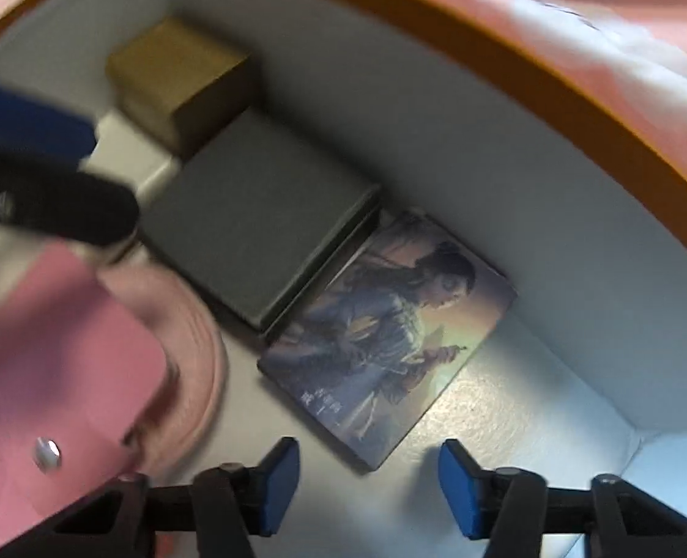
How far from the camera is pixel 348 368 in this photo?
0.156 metres

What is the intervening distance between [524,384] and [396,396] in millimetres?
59

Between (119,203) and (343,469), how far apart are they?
123mm

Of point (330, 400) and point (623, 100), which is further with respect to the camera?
point (623, 100)

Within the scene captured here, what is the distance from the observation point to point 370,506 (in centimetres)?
15.8

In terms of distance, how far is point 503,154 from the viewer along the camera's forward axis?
0.119 metres

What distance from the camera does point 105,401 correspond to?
11.9 cm

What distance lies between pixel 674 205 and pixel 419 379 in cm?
10.1

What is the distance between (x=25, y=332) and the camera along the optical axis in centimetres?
12.6

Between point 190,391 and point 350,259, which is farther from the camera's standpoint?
point 350,259

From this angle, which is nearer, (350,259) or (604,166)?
(604,166)

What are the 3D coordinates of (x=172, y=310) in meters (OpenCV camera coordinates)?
(-0.062, 0.010, 0.161)

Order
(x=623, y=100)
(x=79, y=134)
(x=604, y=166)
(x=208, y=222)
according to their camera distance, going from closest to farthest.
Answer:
(x=604, y=166) → (x=79, y=134) → (x=208, y=222) → (x=623, y=100)

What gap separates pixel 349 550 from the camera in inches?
5.99

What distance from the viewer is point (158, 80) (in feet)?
0.538

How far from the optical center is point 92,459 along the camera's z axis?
113 millimetres

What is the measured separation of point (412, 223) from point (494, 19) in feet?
0.462

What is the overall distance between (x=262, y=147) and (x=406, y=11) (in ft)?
0.300

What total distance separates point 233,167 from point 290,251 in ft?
0.148

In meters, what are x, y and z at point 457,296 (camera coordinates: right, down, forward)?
(0.041, 0.006, 0.165)

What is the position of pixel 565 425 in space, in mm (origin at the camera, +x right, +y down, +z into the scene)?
(91, 58, 166)

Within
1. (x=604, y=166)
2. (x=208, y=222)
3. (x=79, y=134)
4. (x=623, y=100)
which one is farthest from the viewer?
(x=623, y=100)

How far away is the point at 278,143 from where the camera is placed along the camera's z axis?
0.595 ft
